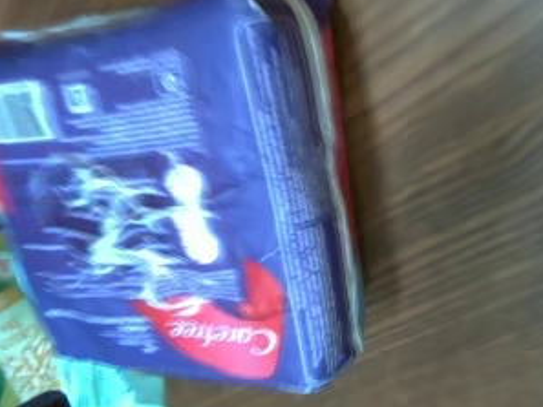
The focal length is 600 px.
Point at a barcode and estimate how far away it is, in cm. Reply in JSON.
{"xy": [10, 103], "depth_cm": 18.8}
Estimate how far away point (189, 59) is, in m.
0.16
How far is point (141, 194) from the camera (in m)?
0.18
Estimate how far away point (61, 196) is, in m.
0.19
